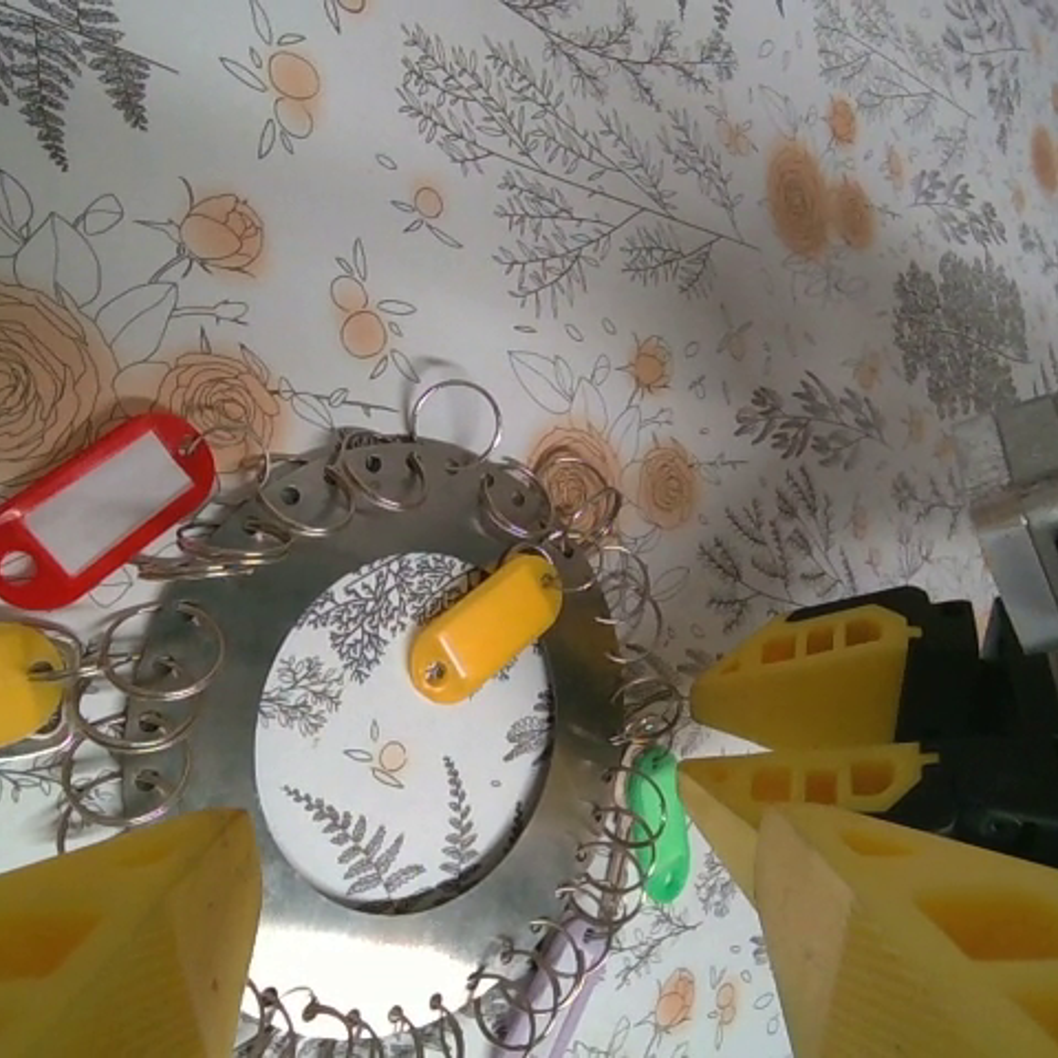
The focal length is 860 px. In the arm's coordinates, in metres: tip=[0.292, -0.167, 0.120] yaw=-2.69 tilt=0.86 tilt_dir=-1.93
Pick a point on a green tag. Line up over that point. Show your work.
Green tag: pixel (662, 827)
Spot straight below the gripper: (174, 741)
Gap right in the image ≈ 0.148 m
Gap up in the image ≈ -0.041 m
Image right, in the arm's axes = (cos(yaw), sin(yaw)) = (cos(-2.69), sin(-2.69)) = (-0.900, -0.436)
Image up, in the arm's axes = (-sin(yaw), cos(yaw)) = (0.436, -0.900)
Move = gap right × image right + gap up × image up = 0.148 × (-0.900, -0.436) + (-0.041) × (0.436, -0.900) = (-0.151, -0.028) m
Goal = tip + move = (0.292, -0.167) + (-0.151, -0.028) = (0.141, -0.195) m
Distance to move = √((-0.151)² + (-0.028)²) = 0.154 m
Lined up to begin with (within 0.02 m)? 0.154 ≥ 0.02, so no
